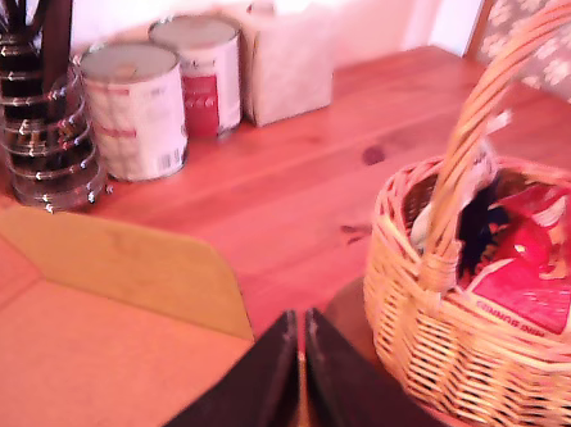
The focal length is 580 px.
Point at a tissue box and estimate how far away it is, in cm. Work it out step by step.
Location: (285, 48)
Opposite edges: (276, 16), (299, 113)
Span in the image = √((299 - 276)² + (113 - 16)²) = 100 px
Physical span ≈ 12.6 cm
Distance = focal length · physical span / span in the image = 580 · 12.6 / 100 = 73.1 cm
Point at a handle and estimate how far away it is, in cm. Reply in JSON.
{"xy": [439, 264], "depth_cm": 30.2}
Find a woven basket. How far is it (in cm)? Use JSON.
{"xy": [504, 380], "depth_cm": 29.5}
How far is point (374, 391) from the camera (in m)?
0.092
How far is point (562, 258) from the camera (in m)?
0.332
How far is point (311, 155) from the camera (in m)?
0.666
